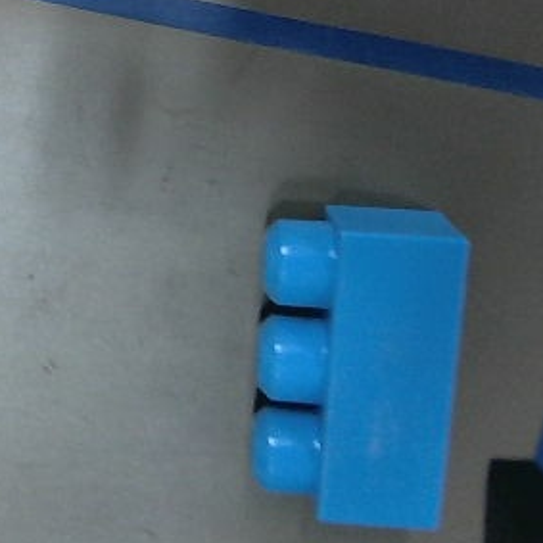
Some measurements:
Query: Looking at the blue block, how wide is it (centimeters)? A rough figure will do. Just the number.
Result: 6
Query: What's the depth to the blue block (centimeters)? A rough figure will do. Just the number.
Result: 25
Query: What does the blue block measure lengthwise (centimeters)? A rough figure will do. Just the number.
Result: 9
